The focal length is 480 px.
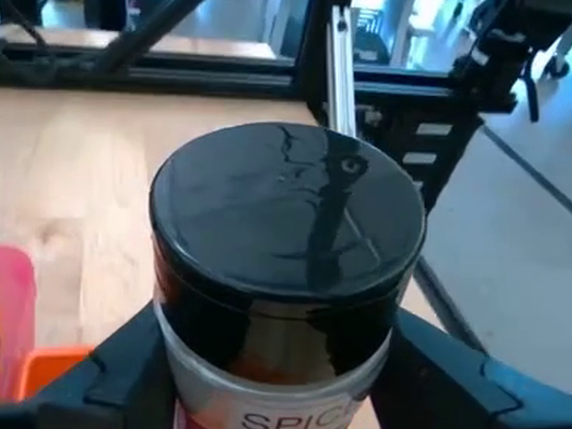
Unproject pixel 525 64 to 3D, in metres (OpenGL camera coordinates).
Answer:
(0.281, 0.178, -0.607)

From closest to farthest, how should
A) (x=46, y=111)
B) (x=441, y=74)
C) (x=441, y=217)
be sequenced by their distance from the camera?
(x=46, y=111), (x=441, y=74), (x=441, y=217)

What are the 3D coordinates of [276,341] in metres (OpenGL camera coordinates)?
(-0.002, -0.018, -0.068)

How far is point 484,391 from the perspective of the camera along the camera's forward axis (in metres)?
0.067

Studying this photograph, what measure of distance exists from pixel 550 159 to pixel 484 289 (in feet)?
4.050

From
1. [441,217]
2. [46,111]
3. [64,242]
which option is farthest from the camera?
[441,217]

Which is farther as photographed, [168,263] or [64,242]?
[64,242]

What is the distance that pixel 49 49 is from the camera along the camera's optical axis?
483mm

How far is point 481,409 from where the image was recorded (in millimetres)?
64

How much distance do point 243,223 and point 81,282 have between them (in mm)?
250

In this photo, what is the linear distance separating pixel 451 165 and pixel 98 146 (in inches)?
18.14

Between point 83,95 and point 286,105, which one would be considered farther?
point 286,105

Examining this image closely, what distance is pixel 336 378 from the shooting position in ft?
0.250

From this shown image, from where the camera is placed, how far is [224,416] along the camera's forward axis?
8.0 centimetres

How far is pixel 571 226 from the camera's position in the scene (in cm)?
211.0

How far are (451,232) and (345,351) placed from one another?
191.7 cm

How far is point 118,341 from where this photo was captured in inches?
3.04

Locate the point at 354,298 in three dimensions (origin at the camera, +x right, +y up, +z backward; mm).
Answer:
(9, -11, -66)

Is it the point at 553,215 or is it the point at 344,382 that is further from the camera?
the point at 553,215

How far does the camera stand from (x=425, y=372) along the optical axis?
78 mm

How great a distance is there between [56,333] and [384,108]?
45.3 centimetres

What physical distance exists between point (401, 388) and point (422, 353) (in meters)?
0.011

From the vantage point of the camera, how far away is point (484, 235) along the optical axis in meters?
1.917
